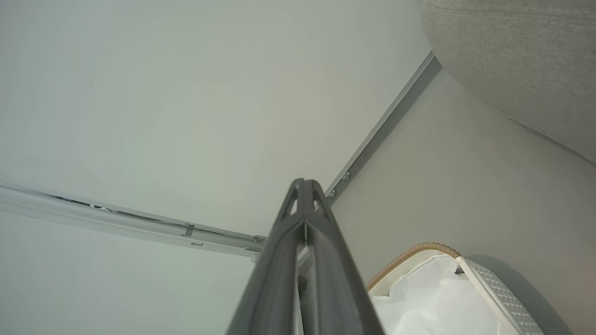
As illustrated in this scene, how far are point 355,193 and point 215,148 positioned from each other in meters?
0.496

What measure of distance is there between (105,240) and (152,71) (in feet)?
1.617

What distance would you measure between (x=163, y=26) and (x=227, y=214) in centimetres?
61.2

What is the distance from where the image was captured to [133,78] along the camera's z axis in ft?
1.763

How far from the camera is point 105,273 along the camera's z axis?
575 millimetres

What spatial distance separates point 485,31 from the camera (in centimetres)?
21.4

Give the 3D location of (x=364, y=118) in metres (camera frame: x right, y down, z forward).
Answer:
(0.203, -0.144, 0.688)

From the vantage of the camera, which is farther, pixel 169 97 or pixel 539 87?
pixel 169 97

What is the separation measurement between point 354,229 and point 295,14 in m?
0.640

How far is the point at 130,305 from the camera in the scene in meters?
0.555

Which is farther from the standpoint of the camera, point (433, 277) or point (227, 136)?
point (227, 136)

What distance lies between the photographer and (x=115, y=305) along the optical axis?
21.21 inches

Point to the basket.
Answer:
[497,288]

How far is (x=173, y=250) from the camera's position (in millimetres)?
714

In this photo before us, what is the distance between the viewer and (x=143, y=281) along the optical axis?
0.609 m

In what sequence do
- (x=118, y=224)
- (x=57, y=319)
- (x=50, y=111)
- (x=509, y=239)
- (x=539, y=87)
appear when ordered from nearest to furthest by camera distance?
(x=539, y=87) → (x=509, y=239) → (x=57, y=319) → (x=50, y=111) → (x=118, y=224)

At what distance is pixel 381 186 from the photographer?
708 millimetres

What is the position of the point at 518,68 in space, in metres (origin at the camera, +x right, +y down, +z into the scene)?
(0.204, -0.091, 0.201)
